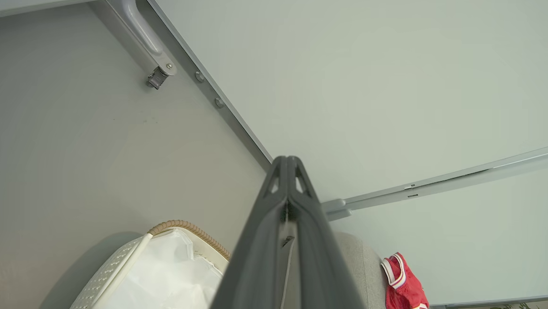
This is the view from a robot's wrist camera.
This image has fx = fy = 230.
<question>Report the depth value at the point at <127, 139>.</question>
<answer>~52.3 cm.</answer>
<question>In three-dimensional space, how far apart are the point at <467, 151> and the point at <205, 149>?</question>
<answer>~80.9 cm.</answer>
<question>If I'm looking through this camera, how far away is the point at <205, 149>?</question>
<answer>~70.9 cm.</answer>
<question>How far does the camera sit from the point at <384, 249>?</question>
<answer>~107.3 cm.</answer>
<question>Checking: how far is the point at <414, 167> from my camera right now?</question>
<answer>~76.3 cm.</answer>
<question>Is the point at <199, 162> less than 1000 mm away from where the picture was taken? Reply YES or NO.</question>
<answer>YES.</answer>
